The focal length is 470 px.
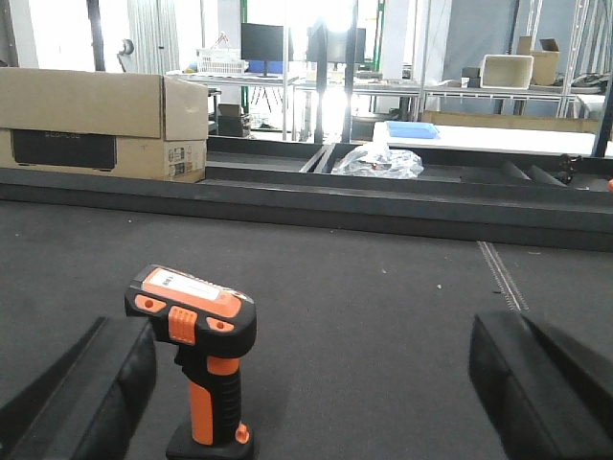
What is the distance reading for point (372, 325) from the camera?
0.66 metres

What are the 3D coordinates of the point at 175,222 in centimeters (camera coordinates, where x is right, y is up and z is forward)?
(-27.3, -1.8, 100.7)

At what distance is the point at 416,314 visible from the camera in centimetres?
68.2

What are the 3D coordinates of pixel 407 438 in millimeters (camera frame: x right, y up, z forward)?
(100, -219, 469)

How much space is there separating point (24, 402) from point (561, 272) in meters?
0.89

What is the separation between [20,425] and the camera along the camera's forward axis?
3.01 inches

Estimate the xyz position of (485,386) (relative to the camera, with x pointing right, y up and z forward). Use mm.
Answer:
(39, -37, 103)

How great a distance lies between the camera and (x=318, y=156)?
1.76 metres

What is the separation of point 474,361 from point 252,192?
896mm

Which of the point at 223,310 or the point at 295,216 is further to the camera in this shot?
the point at 295,216

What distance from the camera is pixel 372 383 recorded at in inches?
21.29

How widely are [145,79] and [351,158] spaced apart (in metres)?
0.90

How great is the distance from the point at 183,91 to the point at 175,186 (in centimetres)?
22.9

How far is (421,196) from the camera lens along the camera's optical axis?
1183 mm

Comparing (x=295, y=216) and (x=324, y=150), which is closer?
(x=295, y=216)

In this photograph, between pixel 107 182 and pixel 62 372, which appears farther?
pixel 107 182

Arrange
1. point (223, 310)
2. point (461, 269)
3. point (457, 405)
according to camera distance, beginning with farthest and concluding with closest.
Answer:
point (461, 269)
point (457, 405)
point (223, 310)

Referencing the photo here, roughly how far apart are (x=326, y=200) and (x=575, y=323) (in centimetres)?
48.5

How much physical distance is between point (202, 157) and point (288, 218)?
14.50 inches

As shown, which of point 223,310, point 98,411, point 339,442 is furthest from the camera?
point 339,442

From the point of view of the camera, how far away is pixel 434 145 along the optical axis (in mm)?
2027

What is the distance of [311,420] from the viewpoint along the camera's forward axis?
19.16 inches

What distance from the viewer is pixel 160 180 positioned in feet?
3.34
